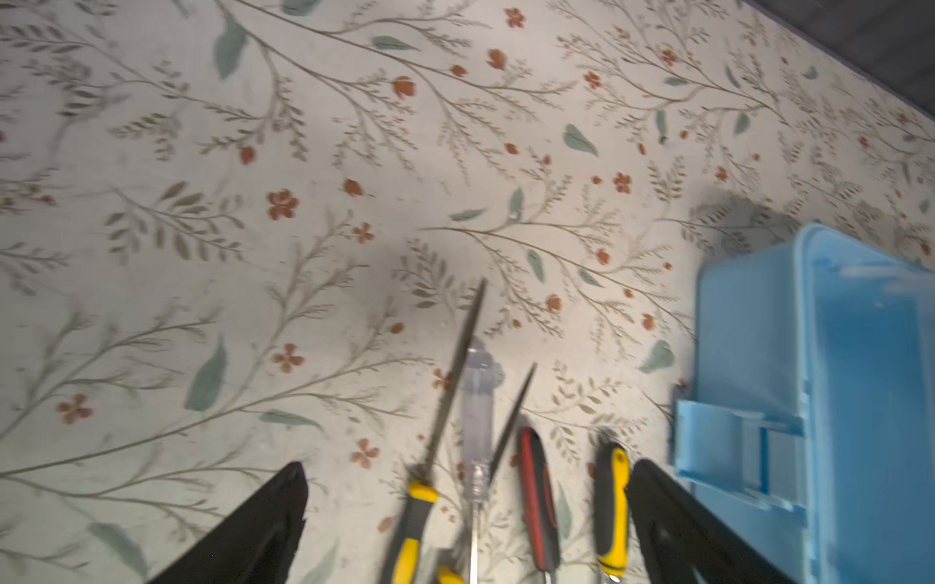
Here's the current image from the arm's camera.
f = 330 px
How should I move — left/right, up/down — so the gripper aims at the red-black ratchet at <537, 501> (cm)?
3.9 cm right, 8.7 cm down

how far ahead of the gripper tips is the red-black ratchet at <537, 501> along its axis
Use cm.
5.0 cm

